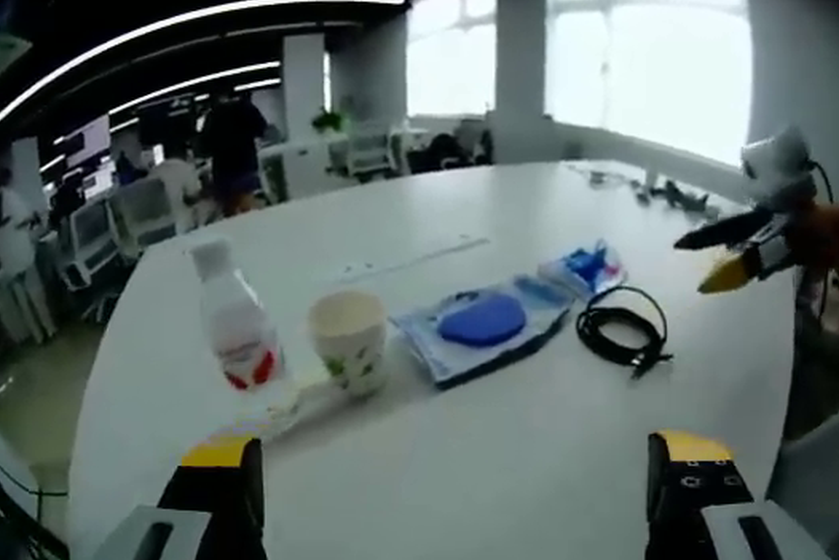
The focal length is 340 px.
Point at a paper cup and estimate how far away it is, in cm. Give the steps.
Location: (345, 319)
Edge pixels: (347, 291), (347, 393)
Size in the image = 393 - 291 = 102 px
Actual size ~ 9.3 cm
Distance from the camera = focal length * actual size / size in the image = 340 * 9.3 / 102 = 31.0 cm
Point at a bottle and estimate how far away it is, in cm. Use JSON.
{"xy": [240, 327], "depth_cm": 20.4}
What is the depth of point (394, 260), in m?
0.55
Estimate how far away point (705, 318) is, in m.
0.40
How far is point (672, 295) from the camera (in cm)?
45.3
